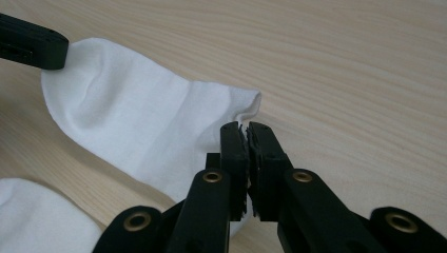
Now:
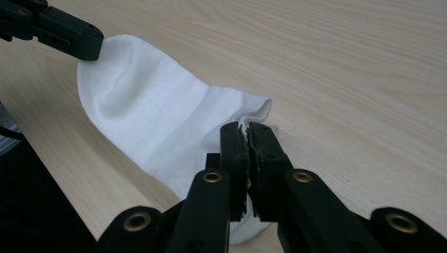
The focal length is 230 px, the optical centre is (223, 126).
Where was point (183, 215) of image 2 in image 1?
on the gripper
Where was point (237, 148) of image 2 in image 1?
on the gripper
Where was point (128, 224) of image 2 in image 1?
on the gripper
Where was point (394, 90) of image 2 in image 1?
hidden
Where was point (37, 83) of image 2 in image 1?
out of view
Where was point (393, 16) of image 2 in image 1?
[319, 63]
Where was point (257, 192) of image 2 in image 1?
on the gripper
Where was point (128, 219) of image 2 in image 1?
on the gripper
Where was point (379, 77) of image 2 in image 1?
[300, 158]
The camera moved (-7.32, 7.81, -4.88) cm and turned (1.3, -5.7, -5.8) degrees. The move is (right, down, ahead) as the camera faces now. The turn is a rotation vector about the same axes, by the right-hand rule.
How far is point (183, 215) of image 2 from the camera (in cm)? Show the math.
In image 1: it moves with the camera, so can't triangulate
Estimated depth ≈ 5.6 cm
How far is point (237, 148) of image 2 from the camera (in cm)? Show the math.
In image 1: it moves with the camera, so can't triangulate
Estimated depth ≈ 8.4 cm
